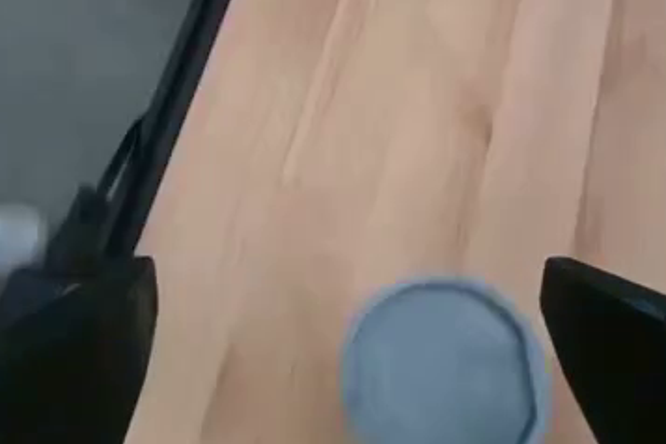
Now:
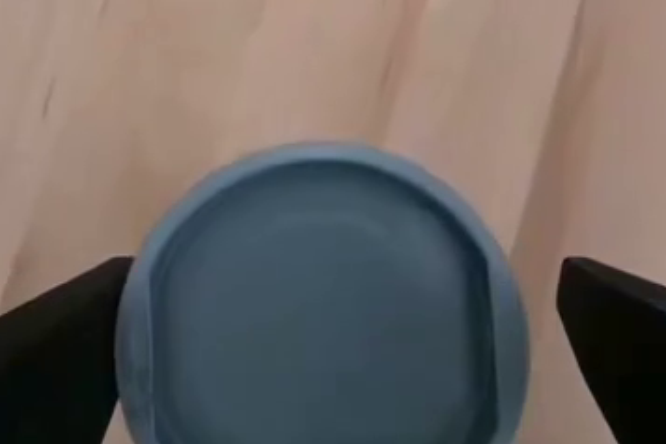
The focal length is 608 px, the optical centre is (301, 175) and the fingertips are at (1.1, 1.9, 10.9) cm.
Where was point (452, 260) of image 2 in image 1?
[508, 330]
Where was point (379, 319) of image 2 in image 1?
[471, 366]
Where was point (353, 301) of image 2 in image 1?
[457, 356]
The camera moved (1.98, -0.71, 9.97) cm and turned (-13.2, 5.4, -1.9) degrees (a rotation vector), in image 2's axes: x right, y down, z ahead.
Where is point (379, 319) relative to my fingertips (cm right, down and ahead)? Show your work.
Same point in image 1: (471, 366)
Lens distortion: small
Corrected for the turn = (471, 366) rotated by (13.2, -5.4, 1.9) degrees = (401, 222)
Disparity in y = 222 - 319 = -97 px
Pixels from centre = 222 - 175 = 47 px
Depth = (focal length × move down - pixels from centre × move ahead) / disparity = (608 × (-0.71) - 47 × 9.97) / (-97) = (-431.68 - 468.59) / (-97) = -900.27 / (-97) = 9.3 cm
Right of the camera = (x - centre x) × depth / focal length = (379 - 301) × 9.3 / 608 = 1.2 cm
Down from the camera = (y - centre y) × depth / focal length = (319 - 175) × 9.3 / 608 = 2.2 cm
From the fingertips = (right, down, depth) - fingertips = (1.2, 2.2, 9.3) - (1.1, 1.9, 10.9) = (0.1, 0.3, -1.6) cm
Would the fingertips close on that exact spot? yes
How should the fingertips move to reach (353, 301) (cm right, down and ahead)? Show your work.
Same point in image 1: (457, 356)
Lens distortion: small
Corrected for the turn = (457, 356) rotated by (13.2, -5.4, 1.9) degrees = (389, 213)
Disparity in y = 213 - 301 = -88 px
Pixels from centre = 213 - 175 = 38 px
Depth = (focal length × move down - pixels from centre × move ahead) / disparity = (608 × (-0.71) - 38 × 9.97) / (-88) = (-431.68 - 378.86) / (-88) = -810.54 / (-88) = 9.2 cm
Right of the camera = (x - centre x) × depth / focal length = (353 - 301) × 9.2 / 608 = 0.8 cm
Down from the camera = (y - centre y) × depth / focal length = (301 - 175) × 9.2 / 608 = 1.9 cm
From the fingertips = (right, down, depth) - fingertips = (0.8, 1.9, 9.2) - (1.1, 1.9, 10.9) = (-0.3, 0.0, -1.7) cm
Would the fingertips close on that exact spot? yes
